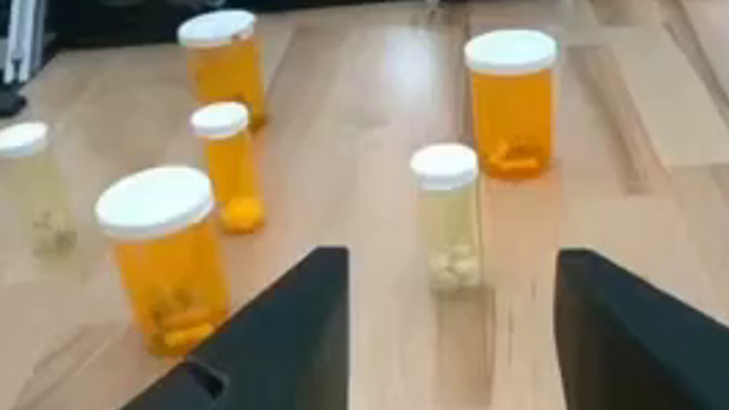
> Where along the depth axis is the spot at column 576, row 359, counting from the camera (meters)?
0.098 m.
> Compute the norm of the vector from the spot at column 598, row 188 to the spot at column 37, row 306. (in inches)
10.7 in.
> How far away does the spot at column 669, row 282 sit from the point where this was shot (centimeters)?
37.1 cm.
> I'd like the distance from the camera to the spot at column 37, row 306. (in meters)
0.415 m.
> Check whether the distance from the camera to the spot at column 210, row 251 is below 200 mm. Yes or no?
No.
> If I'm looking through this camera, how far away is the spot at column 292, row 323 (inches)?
3.3 in.
